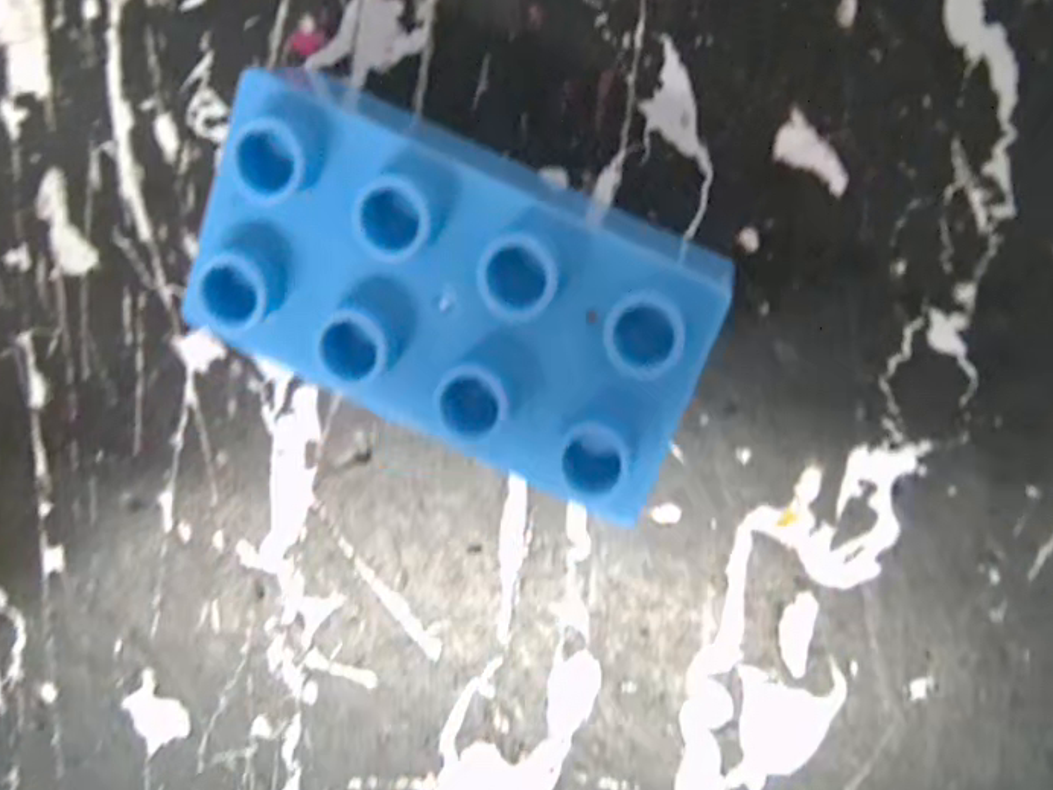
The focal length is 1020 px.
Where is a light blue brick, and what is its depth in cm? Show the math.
Pixel: (507, 317)
Opposite edges: (214, 184), (689, 399)
Span in the image = √((689 - 214)² + (399 - 184)²) = 521 px
True span ≈ 6.3 cm
Depth = focal length · true span / span in the image = 1020 · 6.3 / 521 = 12.3 cm
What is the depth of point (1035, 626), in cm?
14.4
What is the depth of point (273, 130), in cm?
11.9
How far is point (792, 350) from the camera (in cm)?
13.9
